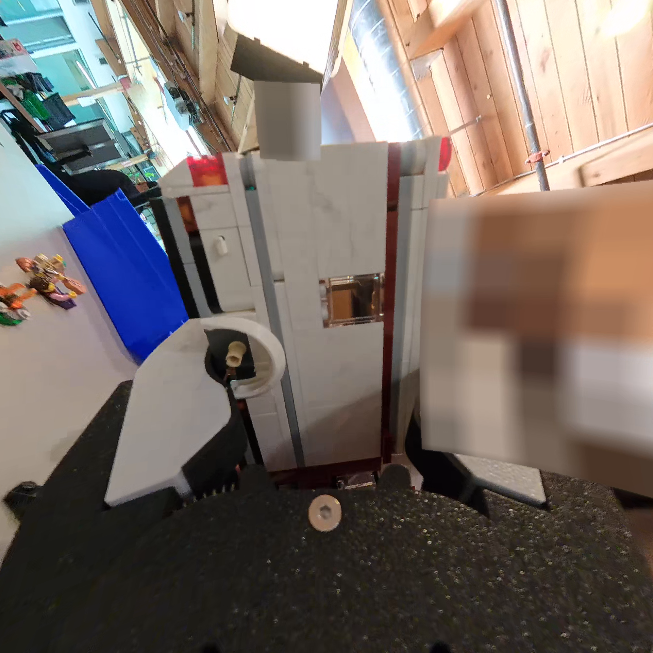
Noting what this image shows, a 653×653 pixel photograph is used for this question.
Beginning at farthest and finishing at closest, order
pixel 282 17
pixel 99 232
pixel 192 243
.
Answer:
pixel 282 17
pixel 99 232
pixel 192 243

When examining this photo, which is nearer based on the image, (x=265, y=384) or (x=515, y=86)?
(x=265, y=384)

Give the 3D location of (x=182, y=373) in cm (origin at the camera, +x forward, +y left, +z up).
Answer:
(8.5, 4.5, -1.5)

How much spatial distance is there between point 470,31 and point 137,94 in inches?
227.75

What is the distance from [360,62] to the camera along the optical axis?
1965 millimetres

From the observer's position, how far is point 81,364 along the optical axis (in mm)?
224

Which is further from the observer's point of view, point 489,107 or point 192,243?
point 489,107

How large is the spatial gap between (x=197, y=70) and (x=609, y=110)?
6206 millimetres

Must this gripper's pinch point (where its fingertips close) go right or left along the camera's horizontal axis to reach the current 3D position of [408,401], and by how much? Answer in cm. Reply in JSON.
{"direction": "right", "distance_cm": 3.1}

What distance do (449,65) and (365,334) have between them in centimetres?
302.8

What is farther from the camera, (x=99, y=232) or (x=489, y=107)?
(x=489, y=107)

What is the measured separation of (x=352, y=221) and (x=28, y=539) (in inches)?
3.70

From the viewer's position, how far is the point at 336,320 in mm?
85

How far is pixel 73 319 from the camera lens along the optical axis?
0.858 ft

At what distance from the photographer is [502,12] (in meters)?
1.369

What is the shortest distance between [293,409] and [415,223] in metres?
0.071

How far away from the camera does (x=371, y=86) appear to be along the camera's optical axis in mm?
2004

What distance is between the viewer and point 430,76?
2257mm

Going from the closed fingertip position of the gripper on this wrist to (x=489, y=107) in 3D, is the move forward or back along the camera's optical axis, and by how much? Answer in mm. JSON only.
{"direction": "forward", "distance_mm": 1924}

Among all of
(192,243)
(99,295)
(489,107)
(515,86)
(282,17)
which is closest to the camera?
(192,243)

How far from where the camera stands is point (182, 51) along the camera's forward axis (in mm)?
4992

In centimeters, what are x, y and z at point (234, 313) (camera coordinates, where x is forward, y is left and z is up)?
(8.1, 2.7, 0.4)

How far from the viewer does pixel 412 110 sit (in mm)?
1773

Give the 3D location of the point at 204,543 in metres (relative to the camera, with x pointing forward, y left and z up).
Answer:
(0.046, 0.020, -0.036)

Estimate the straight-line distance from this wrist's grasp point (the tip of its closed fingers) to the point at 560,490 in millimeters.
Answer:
109

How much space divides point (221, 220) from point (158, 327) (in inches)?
13.01

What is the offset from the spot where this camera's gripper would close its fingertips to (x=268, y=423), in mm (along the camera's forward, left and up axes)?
(-46, 20, -44)
